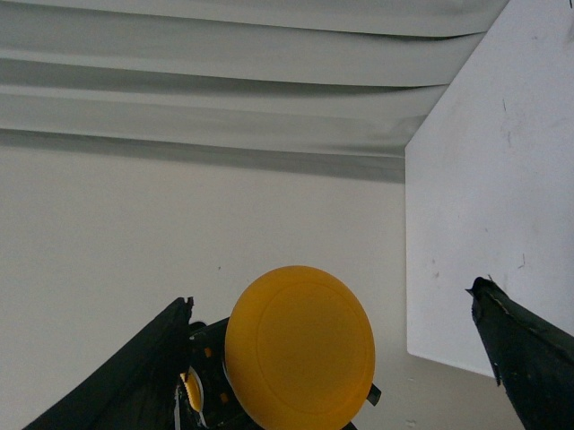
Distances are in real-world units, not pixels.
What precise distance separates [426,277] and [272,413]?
2.187 ft

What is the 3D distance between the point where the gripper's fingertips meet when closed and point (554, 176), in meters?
0.389

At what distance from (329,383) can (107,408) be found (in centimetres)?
4.5

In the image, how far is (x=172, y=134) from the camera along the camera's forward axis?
781 mm

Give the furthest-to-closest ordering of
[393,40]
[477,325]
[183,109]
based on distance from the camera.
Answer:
[183,109], [393,40], [477,325]

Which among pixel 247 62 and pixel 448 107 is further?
pixel 448 107

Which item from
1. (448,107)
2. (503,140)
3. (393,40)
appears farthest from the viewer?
(448,107)

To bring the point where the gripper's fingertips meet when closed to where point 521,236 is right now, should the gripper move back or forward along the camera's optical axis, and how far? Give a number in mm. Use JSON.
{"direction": "forward", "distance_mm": 317}

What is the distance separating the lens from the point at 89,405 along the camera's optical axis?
63 mm

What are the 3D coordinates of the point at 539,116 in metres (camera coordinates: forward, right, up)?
(0.399, 0.284, 0.117)

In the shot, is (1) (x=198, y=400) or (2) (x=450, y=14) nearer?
(1) (x=198, y=400)

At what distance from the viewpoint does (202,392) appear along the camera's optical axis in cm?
10.1

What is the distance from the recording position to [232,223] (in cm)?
81.0

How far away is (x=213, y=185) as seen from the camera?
825mm

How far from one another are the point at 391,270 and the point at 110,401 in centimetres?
78.9

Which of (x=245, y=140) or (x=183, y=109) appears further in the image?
(x=245, y=140)

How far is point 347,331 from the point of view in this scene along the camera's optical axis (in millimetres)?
84

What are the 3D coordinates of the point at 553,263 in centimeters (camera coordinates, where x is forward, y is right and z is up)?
(36.4, 27.3, -4.6)

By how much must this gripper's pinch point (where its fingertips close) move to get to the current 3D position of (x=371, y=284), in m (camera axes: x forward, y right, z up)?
(0.694, 0.178, -0.123)

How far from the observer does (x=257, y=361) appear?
0.079 metres

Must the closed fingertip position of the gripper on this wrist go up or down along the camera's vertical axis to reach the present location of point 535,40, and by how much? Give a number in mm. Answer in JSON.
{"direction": "up", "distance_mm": 232}

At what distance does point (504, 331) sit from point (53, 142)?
0.979 meters

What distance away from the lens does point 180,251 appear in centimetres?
79.6

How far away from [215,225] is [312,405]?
2.463 ft

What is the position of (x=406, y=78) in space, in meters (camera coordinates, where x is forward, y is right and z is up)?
(0.598, 0.200, 0.238)

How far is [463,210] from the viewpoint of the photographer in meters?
0.563

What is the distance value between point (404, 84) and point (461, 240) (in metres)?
0.281
